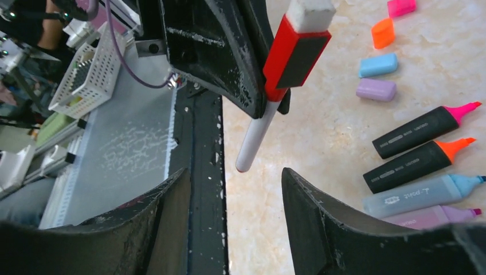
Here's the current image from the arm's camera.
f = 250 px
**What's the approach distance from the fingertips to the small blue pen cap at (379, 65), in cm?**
About 18.1 cm

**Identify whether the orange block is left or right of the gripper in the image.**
Right

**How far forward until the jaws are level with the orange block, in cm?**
About 22.0 cm

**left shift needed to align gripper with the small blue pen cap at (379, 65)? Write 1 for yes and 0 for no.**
0

